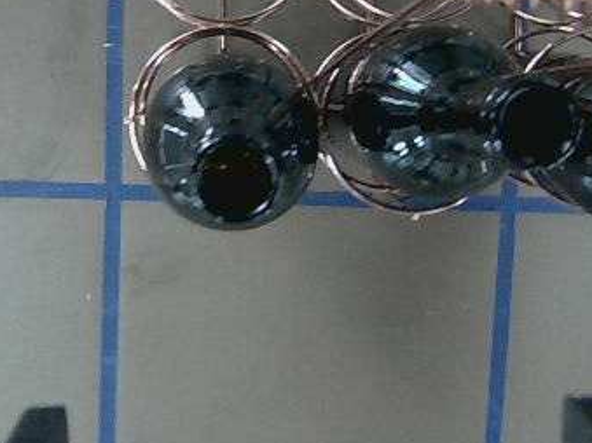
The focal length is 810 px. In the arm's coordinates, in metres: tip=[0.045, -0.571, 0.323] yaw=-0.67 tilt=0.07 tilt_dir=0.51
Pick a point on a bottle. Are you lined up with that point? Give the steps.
Bottle: at (233, 138)
Where the gripper would land: (258, 203)
Error right in the image ≈ -0.014 m
Error up in the image ≈ 0.053 m
Image right, in the arm's axes = (cos(yaw), sin(yaw)) = (cos(-0.67), sin(-0.67)) = (0.784, -0.621)
Image up, in the arm's axes = (-sin(yaw), cos(yaw)) = (0.621, 0.784)
Move = error right × image right + error up × image up = -0.014 × (0.784, -0.621) + 0.053 × (0.621, 0.784) = (0.022, 0.050) m
New position = tip + move = (0.045, -0.571) + (0.022, 0.050) = (0.067, -0.521) m
Length of the move = √(0.022² + 0.050²) = 0.055 m
Lined up (within 0.02 m)? 0.055 ≥ 0.02, so no
